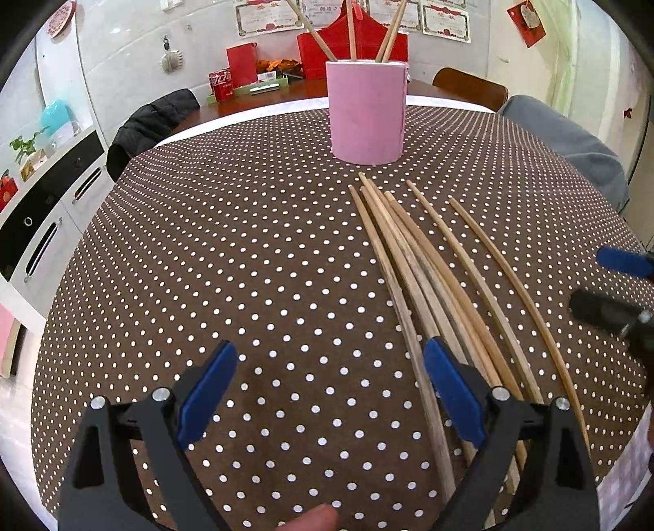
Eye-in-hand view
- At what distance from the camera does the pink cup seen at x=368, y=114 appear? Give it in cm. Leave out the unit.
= 19.9
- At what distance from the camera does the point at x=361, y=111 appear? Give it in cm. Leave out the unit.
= 19.7
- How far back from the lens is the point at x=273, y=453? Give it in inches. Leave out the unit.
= 3.7
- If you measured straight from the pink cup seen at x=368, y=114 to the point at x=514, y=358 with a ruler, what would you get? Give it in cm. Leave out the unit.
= 22.7
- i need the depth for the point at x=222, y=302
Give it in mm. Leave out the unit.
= 148
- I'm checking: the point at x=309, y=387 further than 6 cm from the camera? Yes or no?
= yes
